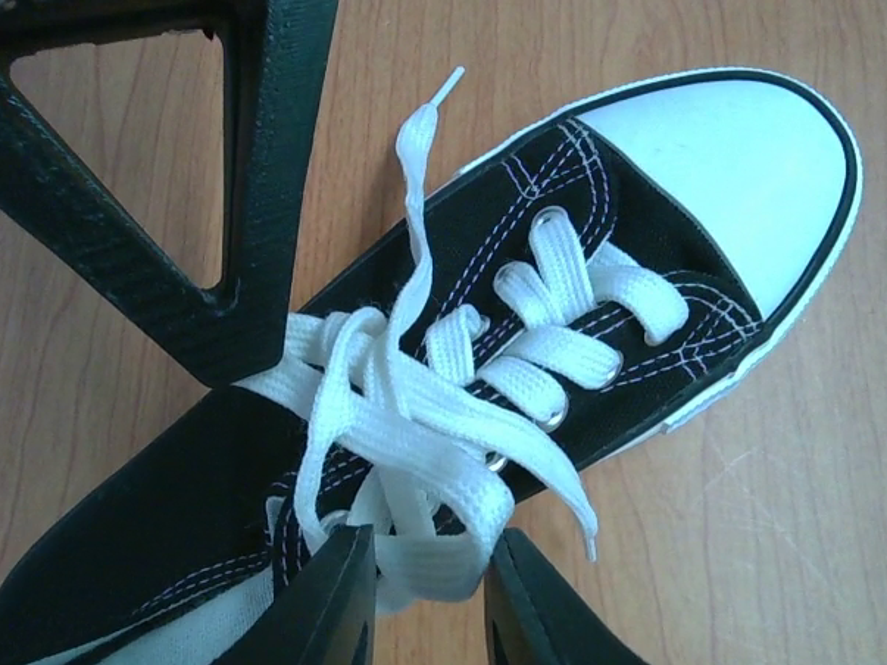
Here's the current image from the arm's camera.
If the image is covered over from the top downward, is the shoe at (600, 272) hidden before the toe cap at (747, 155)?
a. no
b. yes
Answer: a
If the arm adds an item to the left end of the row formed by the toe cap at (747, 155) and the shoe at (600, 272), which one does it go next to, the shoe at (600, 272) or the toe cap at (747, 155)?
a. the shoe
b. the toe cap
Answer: a
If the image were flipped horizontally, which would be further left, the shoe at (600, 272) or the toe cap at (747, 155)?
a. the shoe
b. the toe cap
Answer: b
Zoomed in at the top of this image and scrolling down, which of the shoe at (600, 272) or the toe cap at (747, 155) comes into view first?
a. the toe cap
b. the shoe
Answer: a
